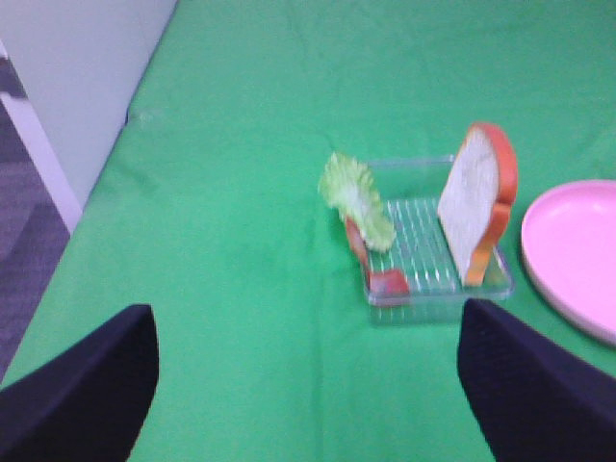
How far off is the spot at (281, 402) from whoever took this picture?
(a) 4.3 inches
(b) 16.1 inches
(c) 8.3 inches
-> b
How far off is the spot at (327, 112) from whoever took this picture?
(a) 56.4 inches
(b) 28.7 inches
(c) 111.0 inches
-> b
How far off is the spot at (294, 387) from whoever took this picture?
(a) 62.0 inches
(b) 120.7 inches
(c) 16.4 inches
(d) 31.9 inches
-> c
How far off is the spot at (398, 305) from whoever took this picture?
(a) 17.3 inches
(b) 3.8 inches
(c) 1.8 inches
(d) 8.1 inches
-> a
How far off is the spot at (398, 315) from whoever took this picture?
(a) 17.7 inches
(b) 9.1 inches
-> a
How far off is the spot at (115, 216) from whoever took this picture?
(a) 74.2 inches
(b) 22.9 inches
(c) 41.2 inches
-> b
